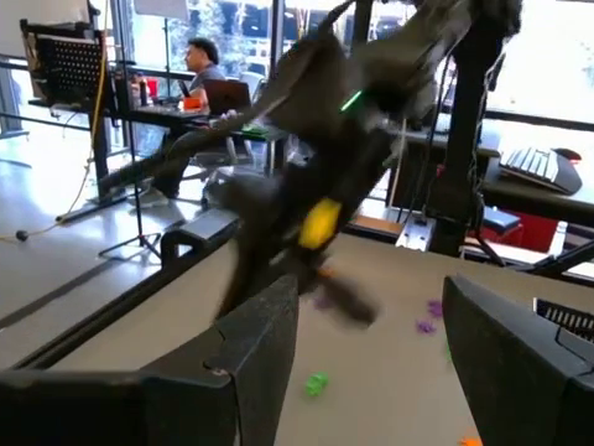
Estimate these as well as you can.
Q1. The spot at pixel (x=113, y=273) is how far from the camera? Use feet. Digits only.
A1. 7.1

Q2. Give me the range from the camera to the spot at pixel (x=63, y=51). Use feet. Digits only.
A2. 7.0

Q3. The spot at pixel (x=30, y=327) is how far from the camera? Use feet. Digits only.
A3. 5.7

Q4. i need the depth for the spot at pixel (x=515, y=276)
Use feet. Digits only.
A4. 2.0

